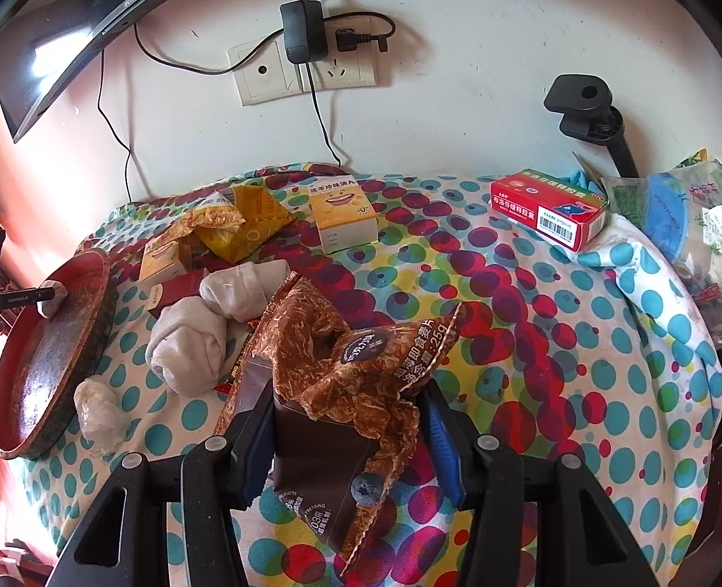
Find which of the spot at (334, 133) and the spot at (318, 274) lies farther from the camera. The spot at (334, 133)
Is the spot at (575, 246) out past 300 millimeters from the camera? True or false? False
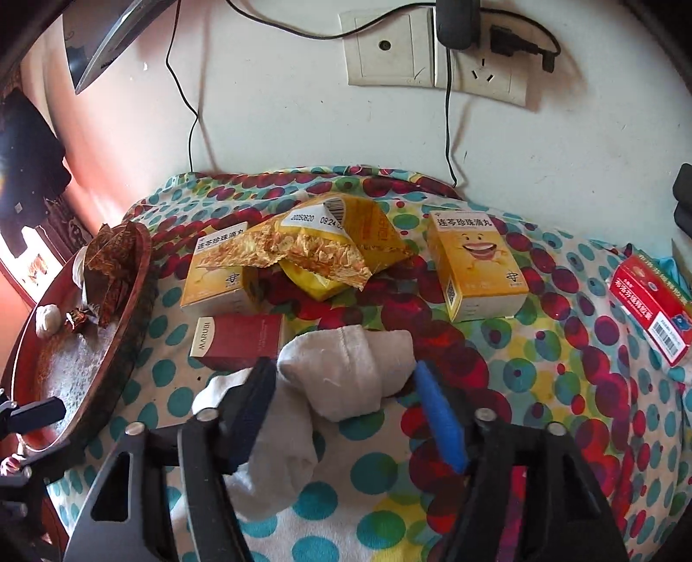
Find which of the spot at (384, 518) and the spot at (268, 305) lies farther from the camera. The spot at (268, 305)
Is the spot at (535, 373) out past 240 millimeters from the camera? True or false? False
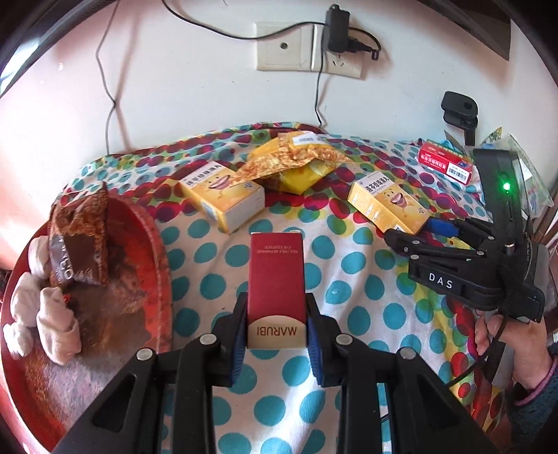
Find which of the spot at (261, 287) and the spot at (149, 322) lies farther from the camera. The spot at (149, 322)
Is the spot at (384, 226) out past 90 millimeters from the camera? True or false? True
